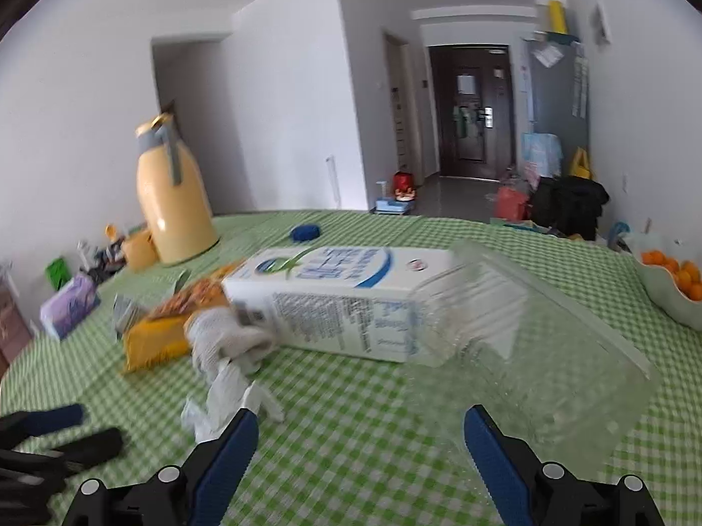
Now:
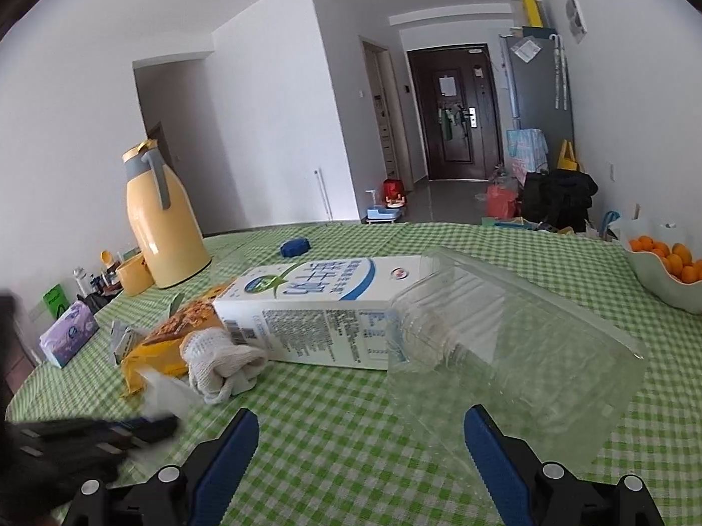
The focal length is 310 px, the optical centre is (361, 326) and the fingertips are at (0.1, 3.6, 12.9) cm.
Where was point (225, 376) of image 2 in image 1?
[230, 358]
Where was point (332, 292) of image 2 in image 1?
[348, 279]
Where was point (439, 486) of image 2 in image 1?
[444, 483]
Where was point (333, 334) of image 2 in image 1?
[344, 322]
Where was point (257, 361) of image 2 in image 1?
[264, 345]
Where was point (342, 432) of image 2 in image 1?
[349, 423]
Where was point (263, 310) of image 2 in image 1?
[274, 293]
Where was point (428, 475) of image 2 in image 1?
[434, 471]
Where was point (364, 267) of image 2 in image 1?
[381, 256]
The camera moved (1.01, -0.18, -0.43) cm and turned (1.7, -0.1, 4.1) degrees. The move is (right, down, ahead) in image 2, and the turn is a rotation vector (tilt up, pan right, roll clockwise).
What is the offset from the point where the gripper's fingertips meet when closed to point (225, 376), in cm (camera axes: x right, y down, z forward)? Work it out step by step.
Match in image 1: (230, 358)
Lens distortion: small
Without the rotation = (230, 358) rotated by (-1.7, 0.1, -4.1) degrees = (233, 377)
Disparity in x = 233 - 225 = 8 px, too small to triangulate
Estimated depth: about 24.7 cm
Right of the camera: about -11.8 cm
Down from the camera: about 4.3 cm
From the fingertips = (right, down, depth) - fingertips = (-11.8, 4.3, 24.7) - (0.1, 3.6, 12.9) = (-11.9, 0.7, 11.8) cm
Would closing now pinch that exact spot? no
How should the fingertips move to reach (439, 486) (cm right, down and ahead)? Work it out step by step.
Match in image 1: (444, 483)
Lens distortion: too large to triangulate
Estimated depth: about 16.8 cm
Right of the camera: about 4.8 cm
Down from the camera: about 9.8 cm
From the fingertips = (right, down, depth) - fingertips = (4.8, 9.8, 16.8) - (0.1, 3.6, 12.9) = (4.7, 6.2, 3.9) cm
Would closing now pinch that exact spot? no
